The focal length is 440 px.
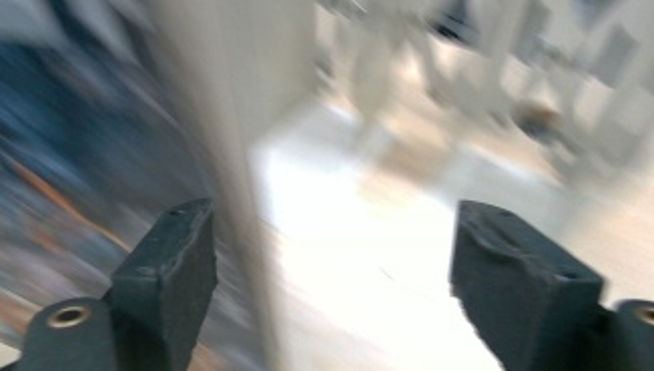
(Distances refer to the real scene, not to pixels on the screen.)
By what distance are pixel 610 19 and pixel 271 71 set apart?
0.220 m

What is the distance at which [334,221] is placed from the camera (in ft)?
1.031

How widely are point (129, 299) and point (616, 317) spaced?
0.070m

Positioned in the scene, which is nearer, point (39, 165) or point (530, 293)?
point (530, 293)

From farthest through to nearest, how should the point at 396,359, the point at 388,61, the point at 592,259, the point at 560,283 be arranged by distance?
the point at 388,61, the point at 592,259, the point at 396,359, the point at 560,283

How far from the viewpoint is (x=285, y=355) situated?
24.7 centimetres

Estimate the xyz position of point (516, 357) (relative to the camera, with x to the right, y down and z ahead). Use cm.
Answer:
(3.2, 2.9, 7.4)

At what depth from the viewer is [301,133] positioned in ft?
1.249

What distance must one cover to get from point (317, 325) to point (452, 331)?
7.8 cm

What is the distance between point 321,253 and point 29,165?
0.640 feet

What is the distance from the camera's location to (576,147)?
1.004 ft

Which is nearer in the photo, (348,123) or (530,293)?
(530,293)

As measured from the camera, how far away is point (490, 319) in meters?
0.083

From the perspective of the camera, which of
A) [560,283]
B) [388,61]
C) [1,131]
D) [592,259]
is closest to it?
[560,283]

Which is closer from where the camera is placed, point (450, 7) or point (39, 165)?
point (39, 165)

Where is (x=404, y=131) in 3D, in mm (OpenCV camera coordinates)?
(65, -46, 378)

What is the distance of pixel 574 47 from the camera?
10.42 inches

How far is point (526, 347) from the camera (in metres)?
0.072

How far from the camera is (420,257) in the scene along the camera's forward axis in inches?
11.38

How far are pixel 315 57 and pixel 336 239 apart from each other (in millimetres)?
164

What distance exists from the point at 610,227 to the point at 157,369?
0.326 meters

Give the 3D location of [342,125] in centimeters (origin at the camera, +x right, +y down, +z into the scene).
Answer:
(1.2, -5.2, 38.6)

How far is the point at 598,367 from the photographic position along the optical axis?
65 millimetres
